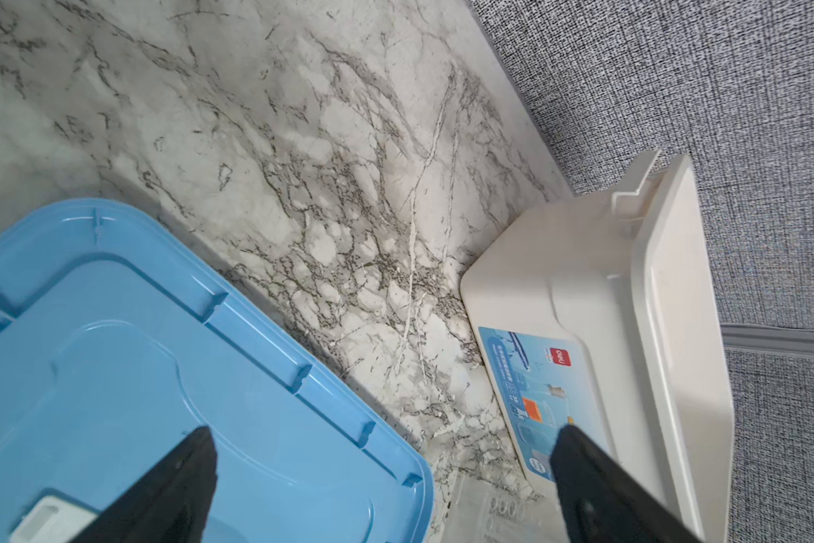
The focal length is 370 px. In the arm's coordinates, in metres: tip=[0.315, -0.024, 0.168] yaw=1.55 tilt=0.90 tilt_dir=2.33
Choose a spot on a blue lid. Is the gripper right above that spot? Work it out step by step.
Blue lid: at (36, 379)
Where the gripper would land: (194, 361)
Error right in the image ≈ -0.066 m
Error up in the image ≈ 0.001 m
Image right, in the arm's axes = (cos(yaw), sin(yaw)) = (cos(1.55), sin(1.55)) = (0.021, 1.000)
Image up, in the arm's axes = (-sin(yaw), cos(yaw)) = (-1.000, 0.021)
Move = error right × image right + error up × image up = -0.066 × (0.021, 1.000) + 0.001 × (-1.000, 0.021) = (-0.002, -0.066) m
Target = tip + move = (0.315, -0.024) + (-0.002, -0.066) = (0.313, -0.090) m
Length of the move = √((-0.002)² + (-0.066)²) = 0.066 m
Lined up (within 0.02 m)? 0.066 ≥ 0.02, so no
